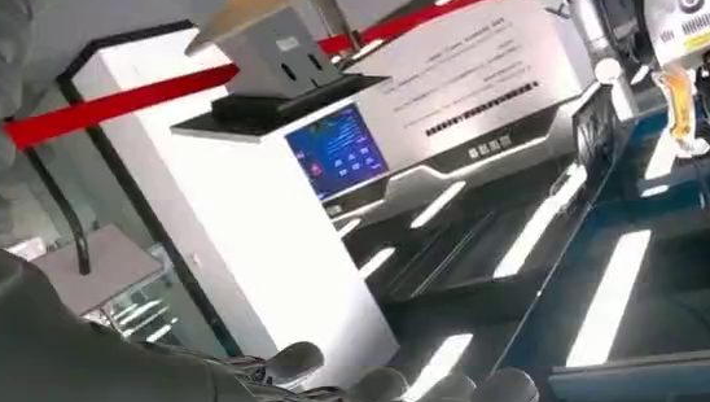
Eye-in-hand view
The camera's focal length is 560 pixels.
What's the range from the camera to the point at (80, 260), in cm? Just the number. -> 141.9
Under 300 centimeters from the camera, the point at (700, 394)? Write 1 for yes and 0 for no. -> 1
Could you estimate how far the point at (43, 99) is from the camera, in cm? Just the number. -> 360.4
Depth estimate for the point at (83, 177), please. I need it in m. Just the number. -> 3.684
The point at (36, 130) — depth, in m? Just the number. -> 1.087
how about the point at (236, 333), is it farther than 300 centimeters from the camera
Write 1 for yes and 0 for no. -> 1
